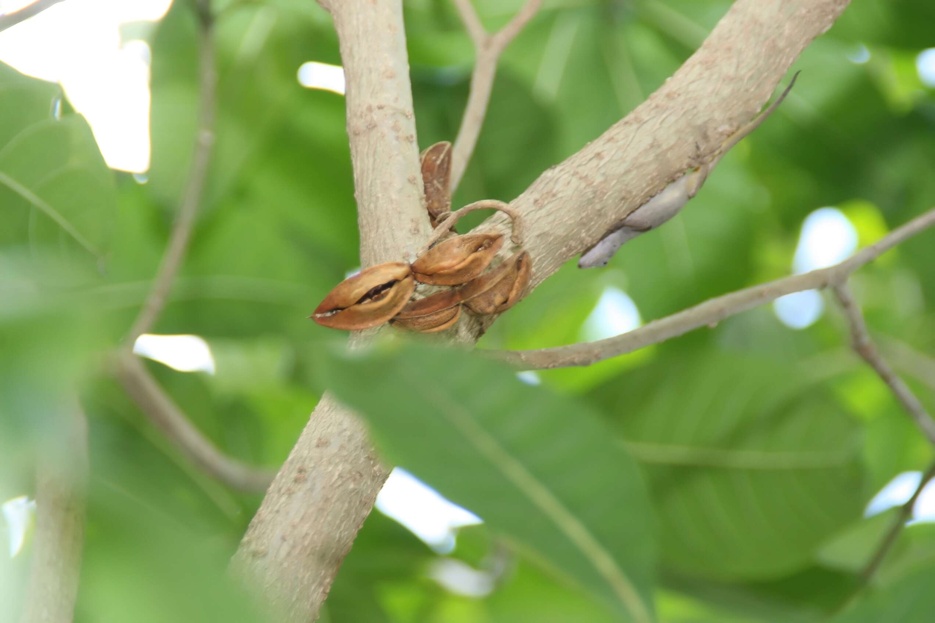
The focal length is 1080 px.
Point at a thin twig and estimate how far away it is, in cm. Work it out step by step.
Pixel: (185, 428)
Edges: (116, 364), (265, 489)
Apparent size = √((265 − 116)² + (489 − 364)²) = 194 px
True size ≈ 12.5 cm
Distance from the camera = focal length × true size ÷ apparent size = 1080 × 12.5 ÷ 194 = 69.6 cm
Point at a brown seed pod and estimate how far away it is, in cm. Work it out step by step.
Pixel: (366, 297)
Edges: (315, 321), (411, 276)
Apparent size = √((411 − 315)² + (321 − 276)²) = 106 px
True size ≈ 4.6 cm
Distance from the camera = focal length × true size ÷ apparent size = 1080 × 4.6 ÷ 106 = 46.9 cm
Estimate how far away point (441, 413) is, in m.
0.37
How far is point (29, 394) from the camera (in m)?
0.32
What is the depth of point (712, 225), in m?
0.89
